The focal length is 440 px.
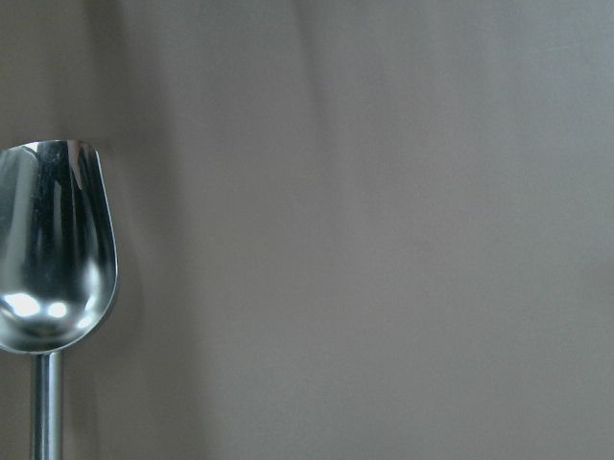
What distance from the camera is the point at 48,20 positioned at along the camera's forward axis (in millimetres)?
325

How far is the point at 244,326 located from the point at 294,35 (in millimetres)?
225

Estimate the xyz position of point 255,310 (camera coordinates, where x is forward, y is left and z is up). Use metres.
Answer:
(0.341, 0.040, -0.063)

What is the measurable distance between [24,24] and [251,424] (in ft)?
1.13

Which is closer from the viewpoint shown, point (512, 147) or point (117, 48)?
point (117, 48)

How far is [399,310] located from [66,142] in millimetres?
277

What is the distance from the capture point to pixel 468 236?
350 millimetres

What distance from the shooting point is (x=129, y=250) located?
334mm

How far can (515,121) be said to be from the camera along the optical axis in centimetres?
35.0

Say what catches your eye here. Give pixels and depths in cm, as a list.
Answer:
- scoop [54, 248]: 30.5 cm

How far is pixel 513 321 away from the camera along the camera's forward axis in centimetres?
35.5

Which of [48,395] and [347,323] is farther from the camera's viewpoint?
[347,323]

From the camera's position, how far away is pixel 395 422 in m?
0.35

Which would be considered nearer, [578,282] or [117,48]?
[117,48]

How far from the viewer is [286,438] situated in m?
0.34

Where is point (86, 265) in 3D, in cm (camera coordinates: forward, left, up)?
(30.6, 15.3, -2.6)

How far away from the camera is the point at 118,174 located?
13.07 inches

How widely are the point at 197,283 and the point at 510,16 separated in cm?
32.1
